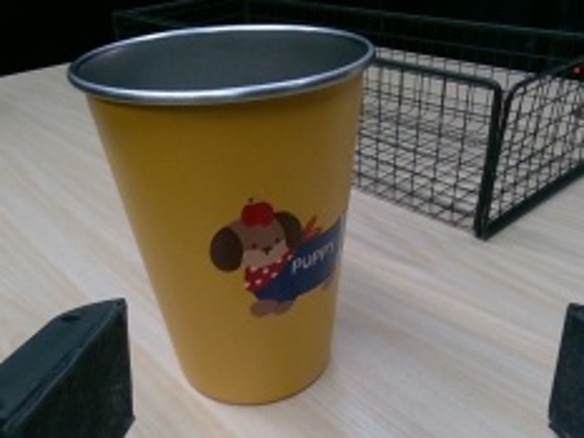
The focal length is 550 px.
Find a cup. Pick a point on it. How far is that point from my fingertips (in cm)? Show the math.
Where the fingertips would meet: pixel (330, 319), depth ≈ 11.2 cm
Cup: pixel (226, 103), depth ≈ 12.4 cm
Ahead = object depth - fingertip depth = 12.4 - 11.2 = 1.2 cm
Right of the fingertips ≈ -2.3 cm
Down from the fingertips ≈ -4.9 cm
Total distance = sqrt(ahead^2 + right^2 + down^2) = sqrt(1.2^2 + (-2.3)^2 + (-4.9)^2) = 5.5 cm
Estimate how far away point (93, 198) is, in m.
0.343
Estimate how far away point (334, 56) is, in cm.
17.7
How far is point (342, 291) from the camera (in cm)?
24.9
